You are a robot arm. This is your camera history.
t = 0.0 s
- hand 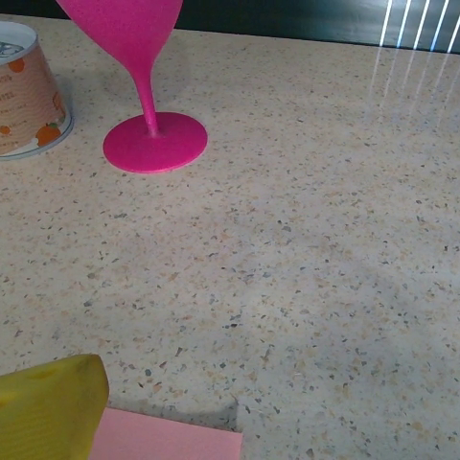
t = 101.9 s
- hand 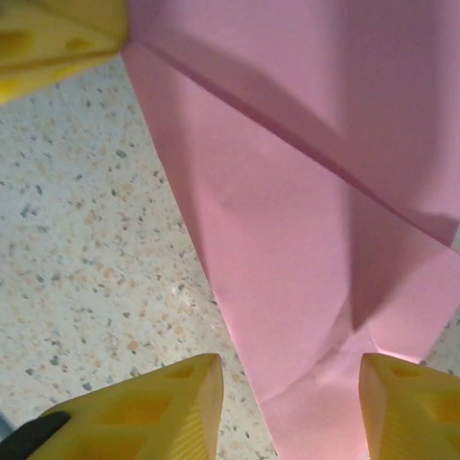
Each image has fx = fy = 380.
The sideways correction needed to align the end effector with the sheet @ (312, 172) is 7 millimetres right.
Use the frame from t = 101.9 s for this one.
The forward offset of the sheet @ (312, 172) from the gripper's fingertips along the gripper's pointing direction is 40 millimetres.
